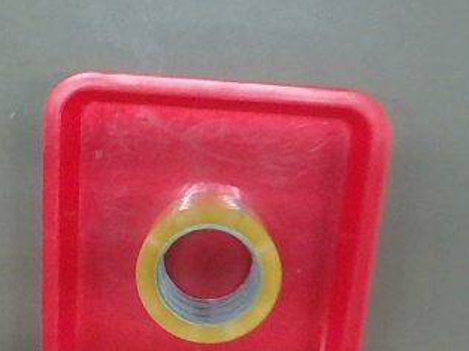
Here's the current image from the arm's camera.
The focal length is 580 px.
1. Any idea how wide the yellow tape roll is?
112 mm
2. Distance of the yellow tape roll from the lens?
462 mm
